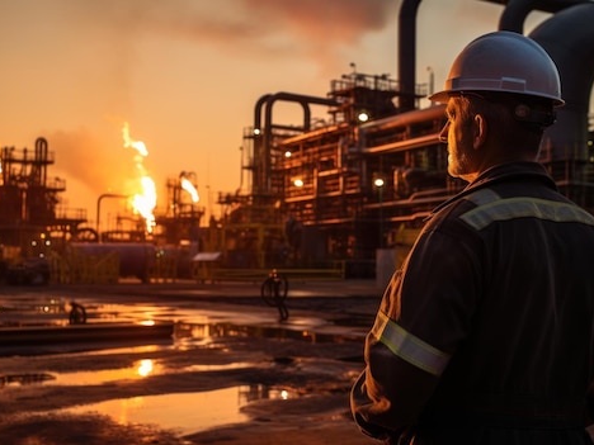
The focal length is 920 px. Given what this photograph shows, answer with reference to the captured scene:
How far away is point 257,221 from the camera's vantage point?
63.0 meters

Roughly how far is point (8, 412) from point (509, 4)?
3638 centimetres

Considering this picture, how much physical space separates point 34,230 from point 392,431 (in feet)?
249

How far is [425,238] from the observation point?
2.13 m

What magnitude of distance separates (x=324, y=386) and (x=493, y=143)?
26.0 feet

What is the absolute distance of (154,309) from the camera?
2381 cm

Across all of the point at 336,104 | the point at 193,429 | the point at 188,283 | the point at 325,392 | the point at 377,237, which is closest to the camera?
the point at 193,429

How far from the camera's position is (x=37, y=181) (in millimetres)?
76070

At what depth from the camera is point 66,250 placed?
158 feet

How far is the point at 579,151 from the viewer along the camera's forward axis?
3797cm

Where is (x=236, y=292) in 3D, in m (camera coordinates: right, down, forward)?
(-2.32, 2.68, 35.39)

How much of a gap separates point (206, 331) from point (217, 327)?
92cm

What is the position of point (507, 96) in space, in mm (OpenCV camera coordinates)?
(545, -326, 2394)

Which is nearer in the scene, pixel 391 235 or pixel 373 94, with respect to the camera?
pixel 391 235

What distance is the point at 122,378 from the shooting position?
10474 millimetres

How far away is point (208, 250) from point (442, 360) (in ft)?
184

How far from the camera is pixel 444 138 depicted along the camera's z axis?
2653 millimetres

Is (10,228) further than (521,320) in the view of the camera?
Yes

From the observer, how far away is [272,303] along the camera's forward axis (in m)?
26.5

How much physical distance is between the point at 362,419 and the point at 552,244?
2.04 ft

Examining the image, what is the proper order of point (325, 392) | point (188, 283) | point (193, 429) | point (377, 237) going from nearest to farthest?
point (193, 429) < point (325, 392) < point (188, 283) < point (377, 237)

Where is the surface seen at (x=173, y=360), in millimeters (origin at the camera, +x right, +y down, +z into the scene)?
(-1652, 1847, 12280)

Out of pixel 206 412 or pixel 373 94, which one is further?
pixel 373 94
